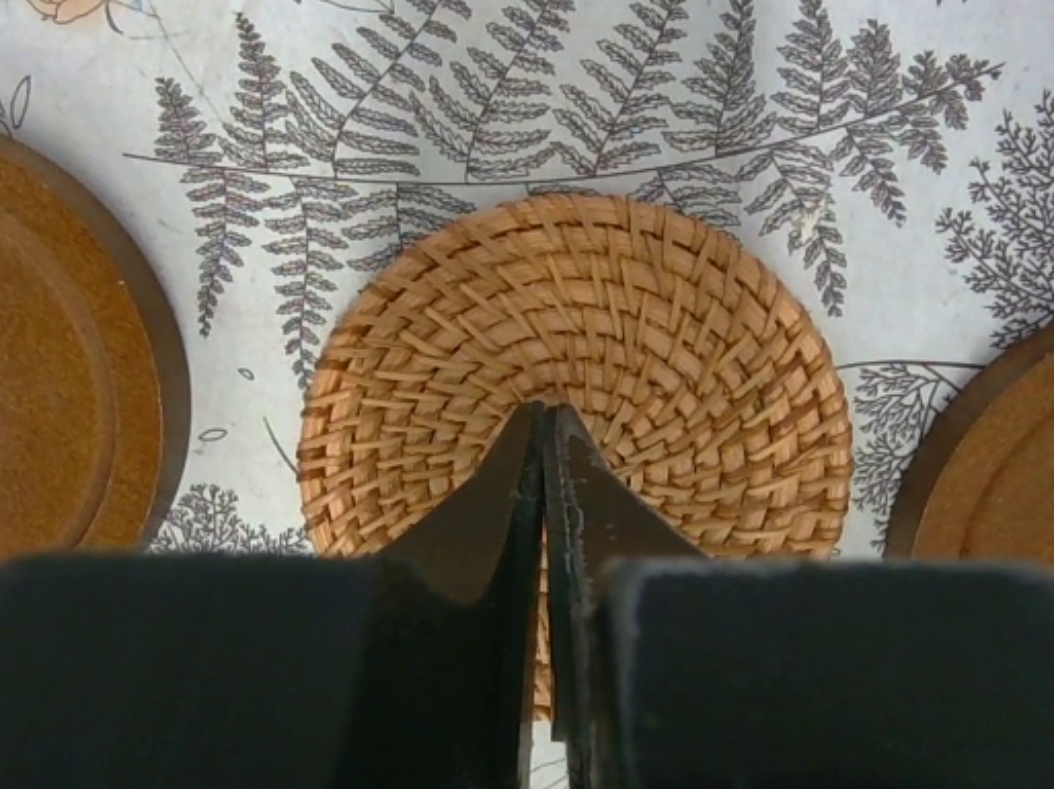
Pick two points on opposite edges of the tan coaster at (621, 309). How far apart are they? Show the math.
Physical size ≈ 9.8 cm
Edge pixels: (317, 375), (837, 377)
Size in the image = √((837 − 317)² + (377 − 375)²) = 520 px
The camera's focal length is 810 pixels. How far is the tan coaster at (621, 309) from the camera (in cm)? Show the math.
Depth = focal length × physical size / size in the image = 810 × 9.8 / 520 = 15.3 cm
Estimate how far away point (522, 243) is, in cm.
14.8
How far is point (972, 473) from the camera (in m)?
0.15
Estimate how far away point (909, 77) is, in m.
0.15
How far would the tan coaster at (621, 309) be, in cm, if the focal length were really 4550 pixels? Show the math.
Depth = focal length × physical size / size in the image = 4550 × 9.8 / 520 = 85.8 cm
